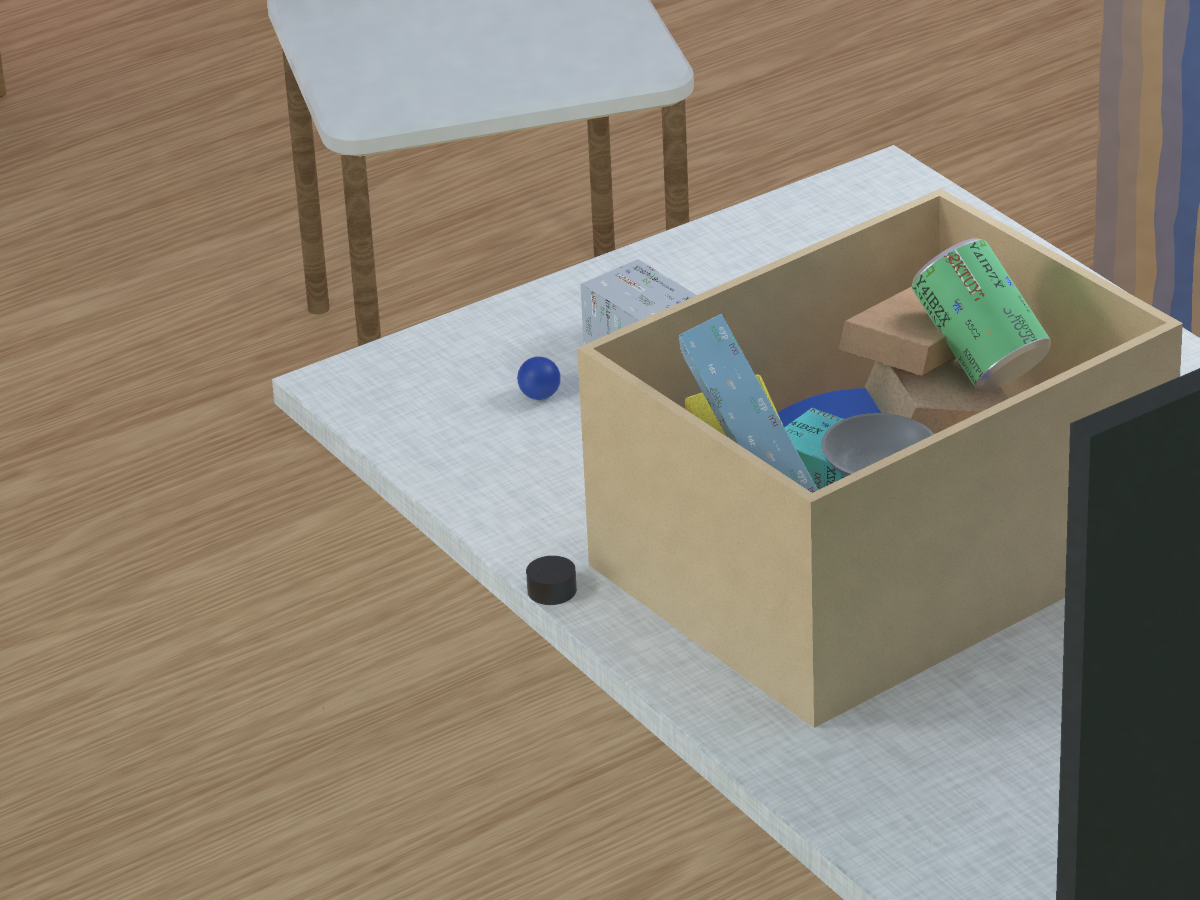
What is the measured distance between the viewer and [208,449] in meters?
4.686

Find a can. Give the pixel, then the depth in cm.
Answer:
[981, 314], 319.2 cm

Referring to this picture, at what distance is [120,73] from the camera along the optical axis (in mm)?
5514

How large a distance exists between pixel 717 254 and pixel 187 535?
1.036m

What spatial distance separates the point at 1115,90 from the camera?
4568mm

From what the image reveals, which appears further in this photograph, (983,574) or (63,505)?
(63,505)

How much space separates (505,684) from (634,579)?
102.7 centimetres

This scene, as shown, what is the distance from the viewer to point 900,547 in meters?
3.079

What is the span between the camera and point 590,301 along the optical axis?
11.694 feet

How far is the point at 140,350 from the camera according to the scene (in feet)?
16.021

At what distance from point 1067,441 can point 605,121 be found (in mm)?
1829

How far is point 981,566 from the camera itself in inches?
124.20

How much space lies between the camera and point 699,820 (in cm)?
405.2

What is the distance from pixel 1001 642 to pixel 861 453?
19.6 centimetres

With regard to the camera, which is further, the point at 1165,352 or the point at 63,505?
the point at 63,505

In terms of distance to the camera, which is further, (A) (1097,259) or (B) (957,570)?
(A) (1097,259)

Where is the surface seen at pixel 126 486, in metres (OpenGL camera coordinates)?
(-0.568, -0.044, -4.626)

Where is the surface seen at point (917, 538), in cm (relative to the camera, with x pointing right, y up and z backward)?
(25.4, -7.1, -308.8)
